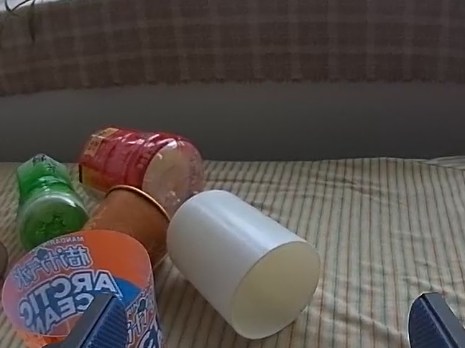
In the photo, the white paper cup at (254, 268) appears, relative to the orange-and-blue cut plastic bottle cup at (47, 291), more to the right.
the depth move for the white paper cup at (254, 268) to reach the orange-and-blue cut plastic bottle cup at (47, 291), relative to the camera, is closer
